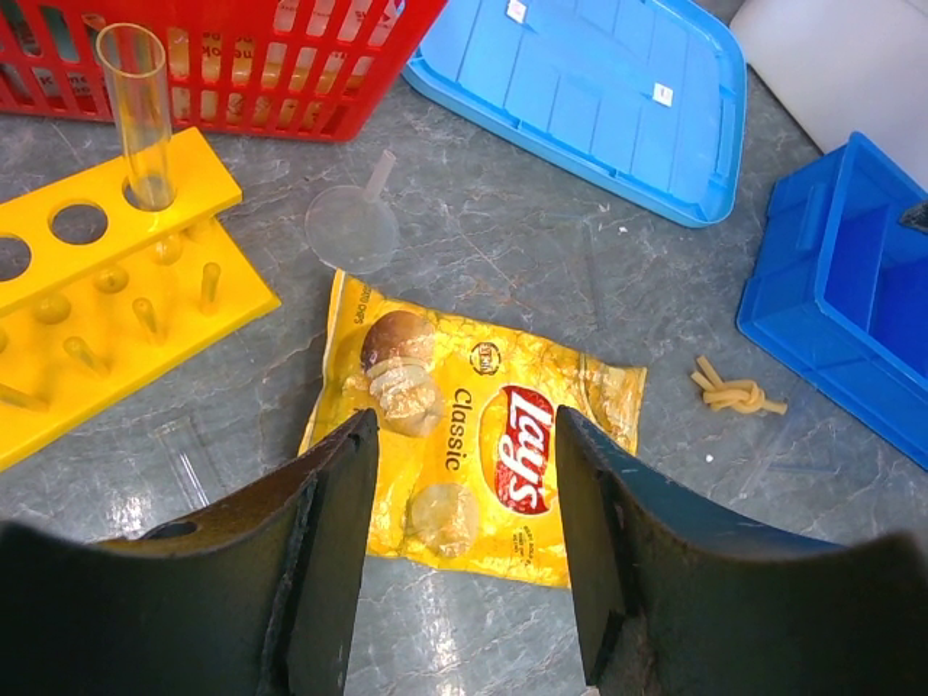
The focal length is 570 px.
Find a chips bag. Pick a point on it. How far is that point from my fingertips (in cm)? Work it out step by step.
Where the fingertips would meet: pixel (464, 425), depth ≈ 14.9 cm
Chips bag: pixel (466, 392), depth ≈ 37.5 cm
Forward = object depth - fingertip depth = 37.5 - 14.9 = 22.6 cm
Right of the fingertips ≈ -0.2 cm
Down from the fingertips ≈ 0.8 cm
Total distance = sqrt(forward^2 + right^2 + down^2) = sqrt(22.6^2 + (-0.2)^2 + 0.8^2) = 22.6 cm
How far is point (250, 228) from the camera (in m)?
0.359
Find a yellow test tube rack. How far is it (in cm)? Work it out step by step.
Position in the image: (108, 312)
Opposite edges: (37, 190), (150, 380)
Apparent size = sqrt((150 - 37)^2 + (380 - 190)^2) = 221 px
Real size ≈ 11.2 cm
Depth = focal length * real size / apparent size = 570 * 11.2 / 221 = 28.9 cm
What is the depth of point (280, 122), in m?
0.355
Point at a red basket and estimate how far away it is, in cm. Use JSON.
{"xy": [287, 68], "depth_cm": 29.4}
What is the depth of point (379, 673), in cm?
33.4
